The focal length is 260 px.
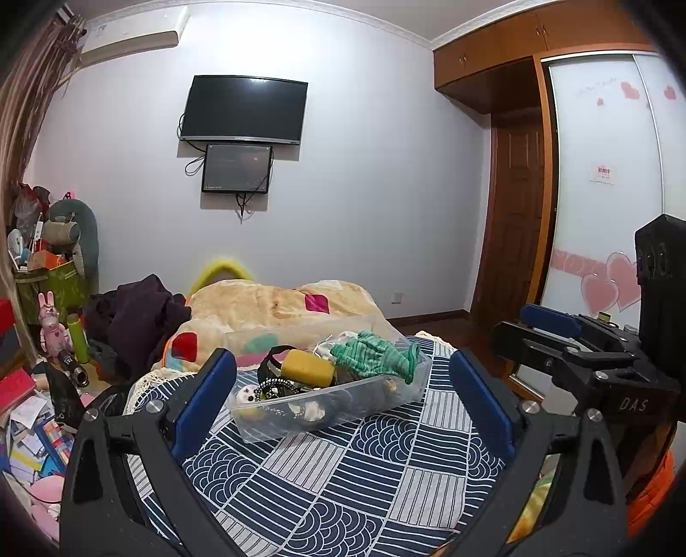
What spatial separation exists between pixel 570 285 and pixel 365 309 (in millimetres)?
1063

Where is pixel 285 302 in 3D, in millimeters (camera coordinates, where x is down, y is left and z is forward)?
(85, 193, 860)

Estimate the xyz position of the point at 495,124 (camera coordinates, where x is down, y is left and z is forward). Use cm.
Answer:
(-142.9, -142.3, 186.9)

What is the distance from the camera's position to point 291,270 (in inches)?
66.45

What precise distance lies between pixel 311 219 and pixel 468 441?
1.55 metres

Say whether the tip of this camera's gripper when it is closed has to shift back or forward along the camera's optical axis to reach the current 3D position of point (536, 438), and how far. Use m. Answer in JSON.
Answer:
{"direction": "back", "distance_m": 0.078}

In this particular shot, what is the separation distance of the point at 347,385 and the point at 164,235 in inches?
60.58

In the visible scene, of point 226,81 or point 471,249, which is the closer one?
point 226,81

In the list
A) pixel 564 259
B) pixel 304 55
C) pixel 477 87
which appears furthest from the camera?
pixel 477 87

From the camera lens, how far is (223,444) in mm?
246

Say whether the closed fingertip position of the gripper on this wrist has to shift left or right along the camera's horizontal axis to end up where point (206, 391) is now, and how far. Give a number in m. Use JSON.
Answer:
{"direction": "left", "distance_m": 0.052}

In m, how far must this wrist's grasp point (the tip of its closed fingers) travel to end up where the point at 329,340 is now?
0.28

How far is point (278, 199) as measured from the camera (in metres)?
1.53

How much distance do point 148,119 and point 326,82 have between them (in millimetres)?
1186

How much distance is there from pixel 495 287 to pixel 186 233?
7.940 feet

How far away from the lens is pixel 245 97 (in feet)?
3.94

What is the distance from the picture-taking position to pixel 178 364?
1.814 ft

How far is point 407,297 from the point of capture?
2.13 m

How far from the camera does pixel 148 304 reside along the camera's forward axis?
23.63 inches

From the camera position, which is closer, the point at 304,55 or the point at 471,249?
the point at 304,55

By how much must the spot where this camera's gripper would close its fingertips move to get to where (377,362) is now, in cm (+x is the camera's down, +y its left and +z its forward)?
(6.7, -4.0, 17.2)

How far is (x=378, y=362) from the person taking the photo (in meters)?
0.30

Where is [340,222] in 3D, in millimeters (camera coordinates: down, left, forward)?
(-362, 26, 1726)

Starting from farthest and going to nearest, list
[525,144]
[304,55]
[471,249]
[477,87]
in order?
[471,249] > [525,144] > [477,87] > [304,55]

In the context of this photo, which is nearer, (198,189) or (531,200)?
(198,189)

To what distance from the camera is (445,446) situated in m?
0.26

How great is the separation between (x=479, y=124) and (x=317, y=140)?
164.0 centimetres
